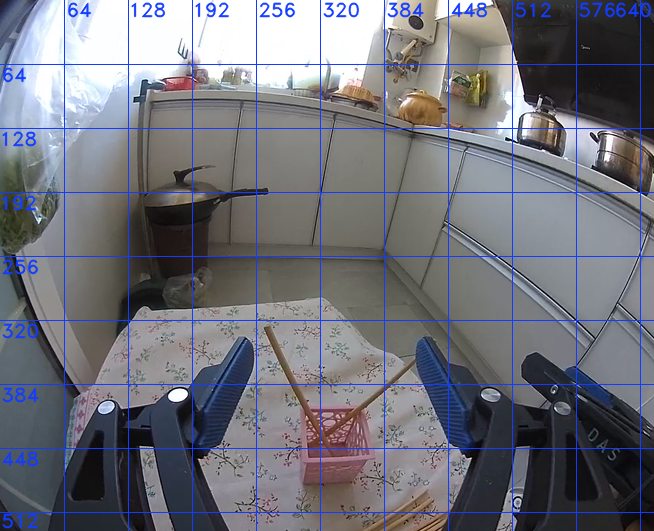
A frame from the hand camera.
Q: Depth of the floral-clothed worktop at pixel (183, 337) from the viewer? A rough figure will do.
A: 45 centimeters
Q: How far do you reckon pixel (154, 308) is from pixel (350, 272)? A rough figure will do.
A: 93 centimeters
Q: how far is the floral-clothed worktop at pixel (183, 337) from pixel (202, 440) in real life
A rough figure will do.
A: 46 centimeters
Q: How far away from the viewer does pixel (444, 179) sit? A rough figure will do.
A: 100 centimeters
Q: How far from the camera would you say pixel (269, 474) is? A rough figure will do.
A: 28 centimeters
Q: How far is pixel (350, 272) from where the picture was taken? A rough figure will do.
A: 138 centimeters
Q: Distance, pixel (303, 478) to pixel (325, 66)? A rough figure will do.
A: 169 centimeters
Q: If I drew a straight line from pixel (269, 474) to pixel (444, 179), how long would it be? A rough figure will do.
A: 111 centimeters
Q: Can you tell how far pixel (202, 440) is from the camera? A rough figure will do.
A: 6 centimeters
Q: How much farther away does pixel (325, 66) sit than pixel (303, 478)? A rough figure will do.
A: 96 centimeters
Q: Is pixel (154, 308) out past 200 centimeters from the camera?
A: no
